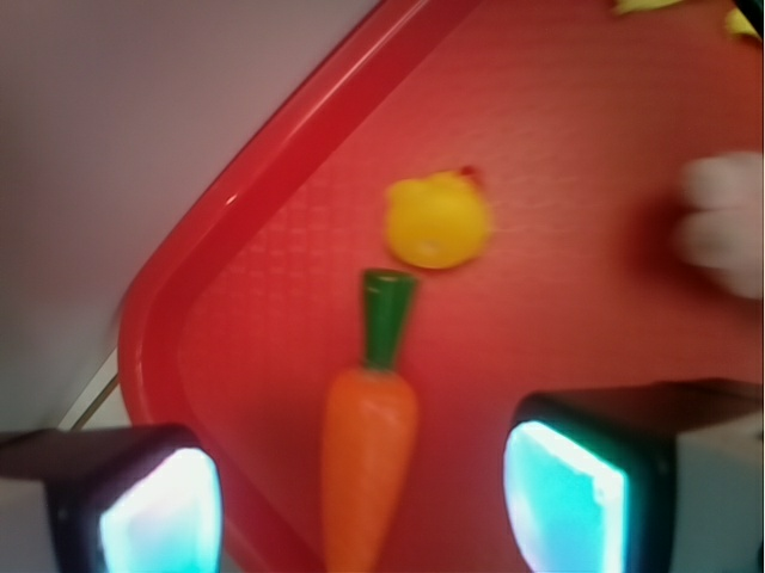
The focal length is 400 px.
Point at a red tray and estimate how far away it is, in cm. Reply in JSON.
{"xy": [577, 106], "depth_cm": 12.7}
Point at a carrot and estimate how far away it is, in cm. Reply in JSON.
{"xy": [373, 412], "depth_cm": 12.4}
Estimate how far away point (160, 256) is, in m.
0.152
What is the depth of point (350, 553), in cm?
13.0
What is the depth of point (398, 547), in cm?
14.2
